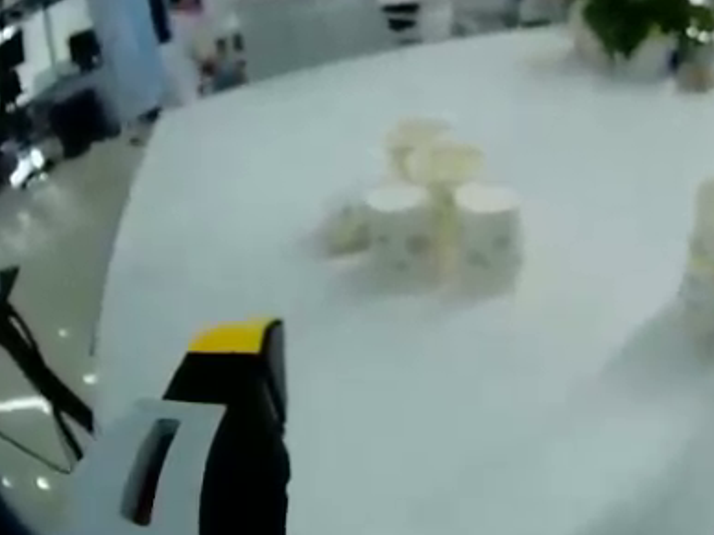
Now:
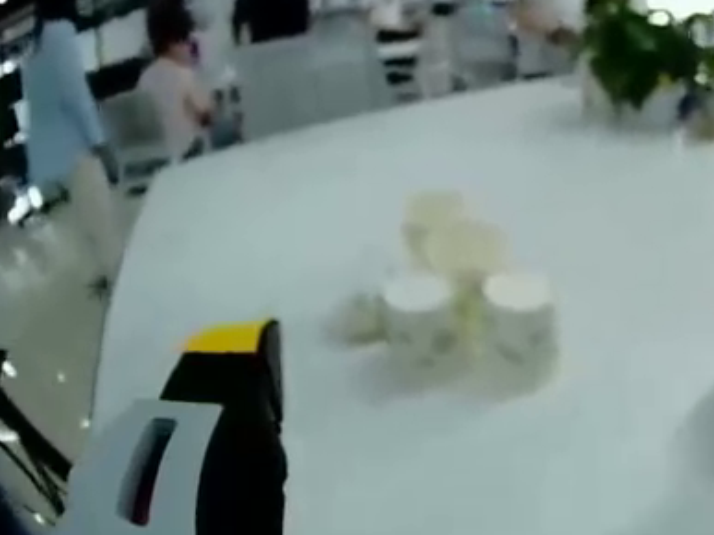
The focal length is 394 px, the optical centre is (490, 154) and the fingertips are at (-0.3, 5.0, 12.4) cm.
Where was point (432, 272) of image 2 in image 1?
[411, 183]
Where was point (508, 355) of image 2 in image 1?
[476, 258]
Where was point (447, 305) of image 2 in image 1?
[422, 210]
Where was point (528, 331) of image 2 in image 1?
[493, 234]
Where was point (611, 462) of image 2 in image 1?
[566, 361]
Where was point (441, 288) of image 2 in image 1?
[418, 196]
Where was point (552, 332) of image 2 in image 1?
[517, 238]
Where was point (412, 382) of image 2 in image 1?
[390, 285]
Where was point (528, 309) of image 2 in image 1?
[492, 212]
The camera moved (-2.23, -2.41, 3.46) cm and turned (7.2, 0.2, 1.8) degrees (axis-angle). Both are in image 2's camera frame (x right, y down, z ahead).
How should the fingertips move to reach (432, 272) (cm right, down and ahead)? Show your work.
Same point in image 1: (411, 183)
Lens distortion: too large to triangulate
Depth ≈ 29.6 cm
Right of the camera ≈ -4.5 cm
Down from the camera ≈ 9.2 cm
From the fingertips = (right, down, depth) − fingertips = (-4.5, 9.2, 29.6) − (-0.3, 5.0, 12.4) = (-4.2, 4.2, 17.2) cm
Would the fingertips close on that exact spot? no
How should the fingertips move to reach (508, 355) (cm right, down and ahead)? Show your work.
Same point in image 1: (476, 258)
Lens distortion: too large to triangulate
Depth ≈ 25.5 cm
Right of the camera ≈ 1.3 cm
Down from the camera ≈ 14.3 cm
From the fingertips = (right, down, depth) − fingertips = (1.3, 14.3, 25.5) − (-0.3, 5.0, 12.4) = (1.6, 9.3, 13.1) cm
Would the fingertips close on that exact spot? no
